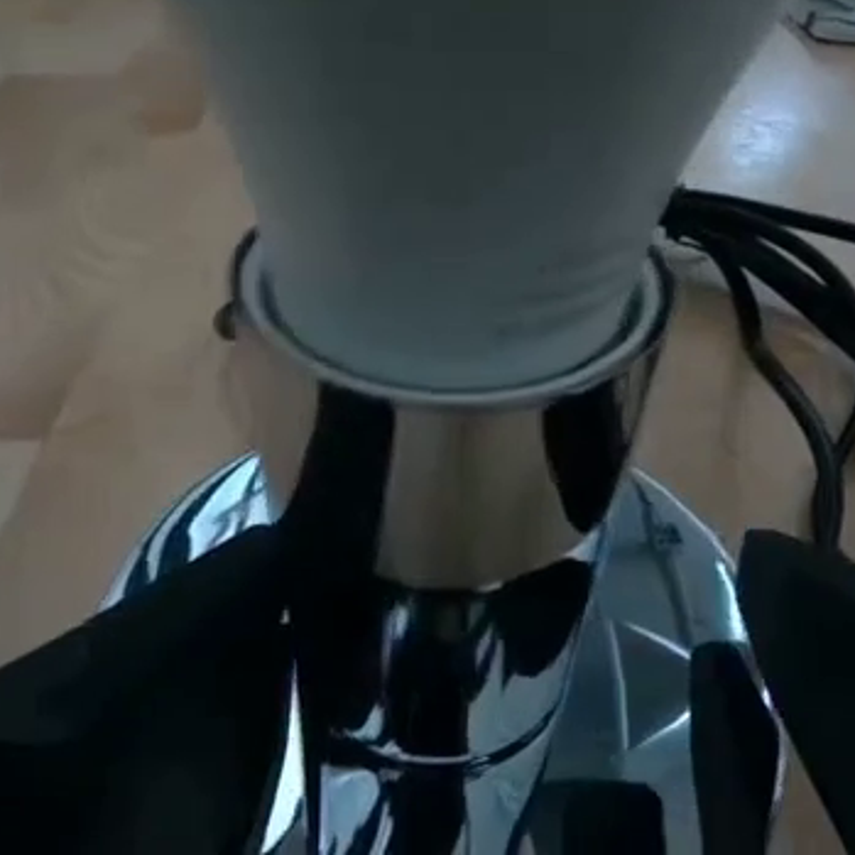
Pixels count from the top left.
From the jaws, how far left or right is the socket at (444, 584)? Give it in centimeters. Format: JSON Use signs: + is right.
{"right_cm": -0.9}
